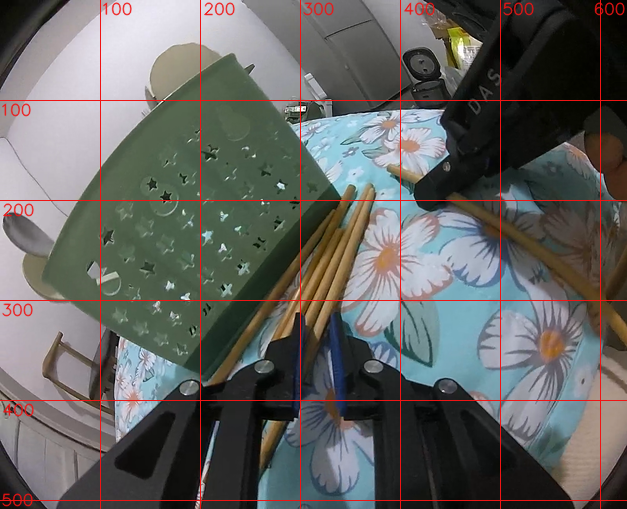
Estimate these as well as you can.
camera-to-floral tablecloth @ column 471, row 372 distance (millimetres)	71
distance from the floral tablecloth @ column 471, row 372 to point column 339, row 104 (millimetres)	2252
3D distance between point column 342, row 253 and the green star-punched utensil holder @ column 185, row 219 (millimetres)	93
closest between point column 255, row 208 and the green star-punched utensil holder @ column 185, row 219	green star-punched utensil holder @ column 185, row 219
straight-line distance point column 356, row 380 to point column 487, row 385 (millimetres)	52
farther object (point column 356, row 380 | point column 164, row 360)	point column 164, row 360
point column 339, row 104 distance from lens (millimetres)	1787
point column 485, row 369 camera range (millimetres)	68
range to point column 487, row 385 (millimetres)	64
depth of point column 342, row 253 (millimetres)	140
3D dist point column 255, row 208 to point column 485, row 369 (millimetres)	146
